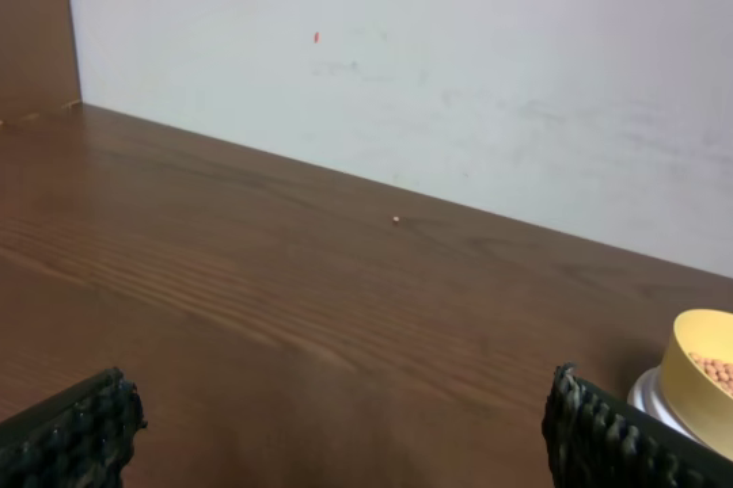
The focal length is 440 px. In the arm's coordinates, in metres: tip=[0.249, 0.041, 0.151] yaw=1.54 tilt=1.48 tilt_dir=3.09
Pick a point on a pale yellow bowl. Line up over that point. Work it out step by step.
Pale yellow bowl: at (728, 338)
Spot straight below the gripper: below the picture
Error right in the picture ≈ 0.295 m
Error up in the picture ≈ 0.170 m
Picture right, in the arm's axes = (cos(yaw), sin(yaw)) = (cos(1.54), sin(1.54)) = (0.031, 1.000)
Picture up, in the arm's axes = (-sin(yaw), cos(yaw)) = (-1.000, 0.031)
Move = error right · picture right + error up · picture up = 0.295 · (0.031, 1.000) + 0.170 · (-1.000, 0.031) = (-0.161, 0.300) m
New position = tip + move = (0.249, 0.041) + (-0.161, 0.300) = (0.088, 0.341) m
Distance to move = √((-0.161)² + 0.300²) = 0.340 m
Lined up already (within 0.02 m)? 0.340 ≥ 0.02, so no
